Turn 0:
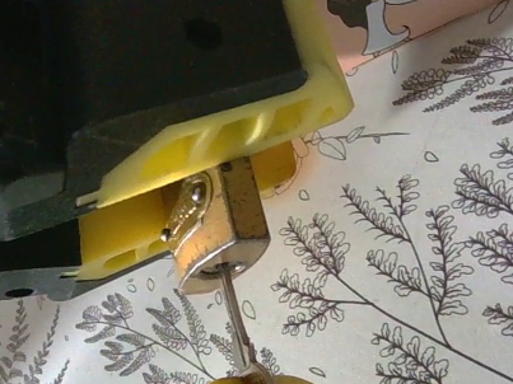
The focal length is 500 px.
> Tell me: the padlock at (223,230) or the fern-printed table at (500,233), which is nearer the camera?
It's the padlock.
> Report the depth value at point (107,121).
Its depth is about 6.0 cm.
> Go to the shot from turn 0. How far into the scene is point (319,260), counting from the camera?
Close to 13.4 cm.
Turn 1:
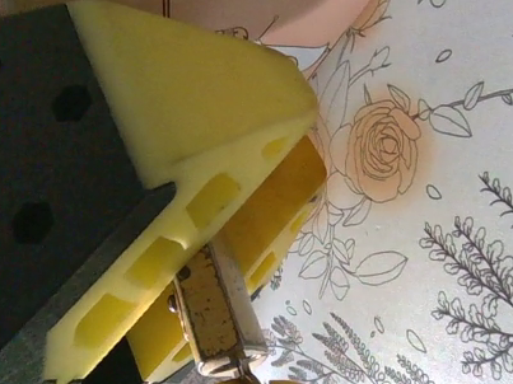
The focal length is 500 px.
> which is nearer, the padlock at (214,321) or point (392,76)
The padlock at (214,321) is the nearer one.
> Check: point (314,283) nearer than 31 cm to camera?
yes
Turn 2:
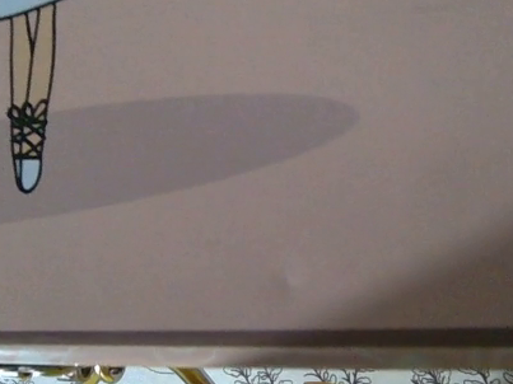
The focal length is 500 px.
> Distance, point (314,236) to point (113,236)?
That's roughly 2.1 cm.
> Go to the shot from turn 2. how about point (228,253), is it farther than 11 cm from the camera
no
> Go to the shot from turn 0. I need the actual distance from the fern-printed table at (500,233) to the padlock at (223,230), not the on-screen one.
Approximately 6.2 cm.
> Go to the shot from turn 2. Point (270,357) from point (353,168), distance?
I'd say 1.8 cm.
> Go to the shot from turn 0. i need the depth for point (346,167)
Approximately 14.2 cm.
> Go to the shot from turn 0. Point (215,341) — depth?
Somewhere near 14.4 cm.
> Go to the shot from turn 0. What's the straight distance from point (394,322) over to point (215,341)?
approx 5.6 cm
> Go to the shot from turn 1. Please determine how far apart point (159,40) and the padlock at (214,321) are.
They're about 4.5 cm apart.
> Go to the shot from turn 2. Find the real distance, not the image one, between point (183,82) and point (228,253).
Just about 1.8 cm.
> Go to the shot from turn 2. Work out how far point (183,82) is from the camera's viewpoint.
Close to 5.0 cm.
